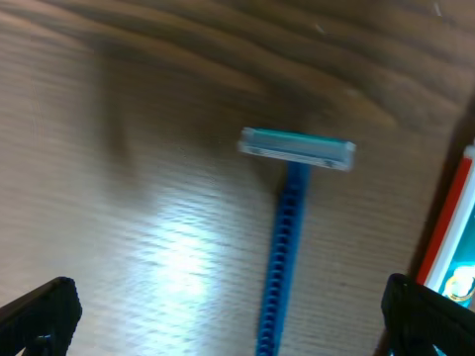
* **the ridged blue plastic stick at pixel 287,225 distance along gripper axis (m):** 0.06
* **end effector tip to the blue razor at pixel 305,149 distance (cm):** 6
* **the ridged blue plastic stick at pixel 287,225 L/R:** right
